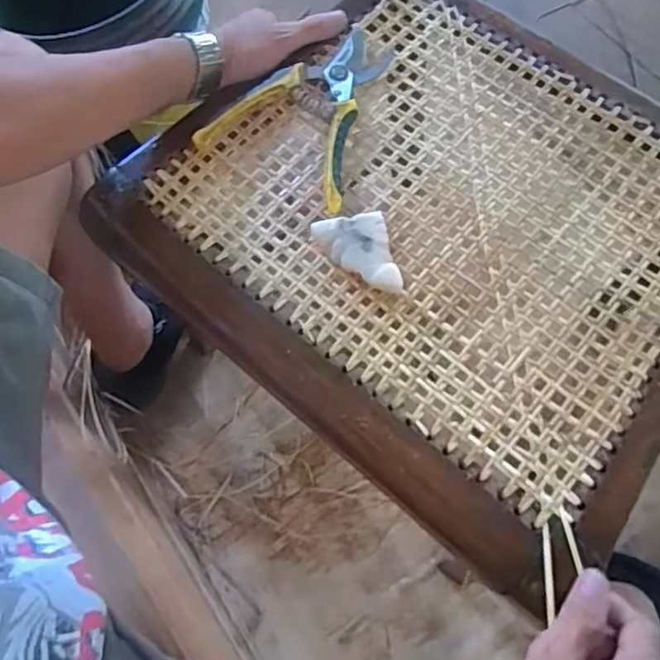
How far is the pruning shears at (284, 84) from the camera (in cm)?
55.5
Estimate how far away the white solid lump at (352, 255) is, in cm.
50.0
